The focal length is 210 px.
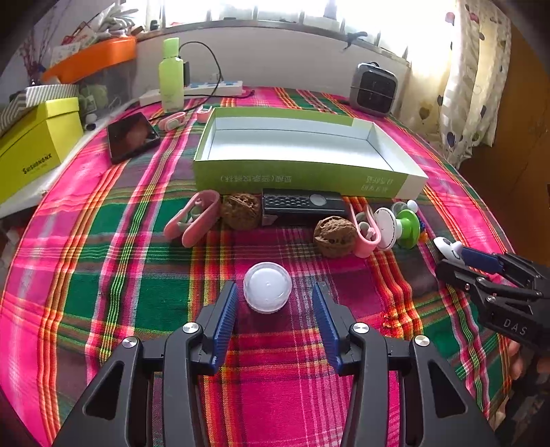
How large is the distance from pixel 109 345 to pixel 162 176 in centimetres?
16.7

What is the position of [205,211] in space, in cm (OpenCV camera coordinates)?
(-4.9, -1.5, 14.4)

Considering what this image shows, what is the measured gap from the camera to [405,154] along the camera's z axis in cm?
21.8

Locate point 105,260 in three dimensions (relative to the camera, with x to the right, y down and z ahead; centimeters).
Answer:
(-13.3, 2.1, 12.5)

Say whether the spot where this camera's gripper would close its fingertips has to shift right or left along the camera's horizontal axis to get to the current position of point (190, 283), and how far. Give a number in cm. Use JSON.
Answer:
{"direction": "left", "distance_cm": 5.4}

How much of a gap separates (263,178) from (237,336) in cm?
12.0

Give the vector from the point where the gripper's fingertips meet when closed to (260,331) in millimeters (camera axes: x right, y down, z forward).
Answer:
(-8, 22, -17)

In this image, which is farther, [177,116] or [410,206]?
[177,116]

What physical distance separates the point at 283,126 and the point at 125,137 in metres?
0.236

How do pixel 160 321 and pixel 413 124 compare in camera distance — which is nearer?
pixel 160 321

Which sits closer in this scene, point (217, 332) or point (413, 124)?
point (217, 332)

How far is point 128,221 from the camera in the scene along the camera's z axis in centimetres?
15.3

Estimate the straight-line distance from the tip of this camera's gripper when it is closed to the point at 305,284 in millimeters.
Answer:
21

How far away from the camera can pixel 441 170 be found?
0.976ft

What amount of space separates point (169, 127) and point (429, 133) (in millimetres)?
862

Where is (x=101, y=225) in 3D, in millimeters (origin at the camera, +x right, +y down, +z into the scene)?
(-159, -8, 146)

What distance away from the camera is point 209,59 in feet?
1.478

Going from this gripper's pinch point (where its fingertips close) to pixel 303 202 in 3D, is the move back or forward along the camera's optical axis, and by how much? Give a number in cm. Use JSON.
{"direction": "forward", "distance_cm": 2.4}

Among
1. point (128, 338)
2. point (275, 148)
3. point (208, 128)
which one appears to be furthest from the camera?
point (275, 148)

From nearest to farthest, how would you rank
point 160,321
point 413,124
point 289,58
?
1. point 160,321
2. point 289,58
3. point 413,124

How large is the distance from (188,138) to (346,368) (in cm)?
29.0

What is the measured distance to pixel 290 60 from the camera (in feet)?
1.609

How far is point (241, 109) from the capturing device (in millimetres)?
245

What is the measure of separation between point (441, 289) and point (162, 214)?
0.251m

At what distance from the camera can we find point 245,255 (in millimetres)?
145

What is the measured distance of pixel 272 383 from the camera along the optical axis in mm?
94

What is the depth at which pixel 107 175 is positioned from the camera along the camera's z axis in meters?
0.191
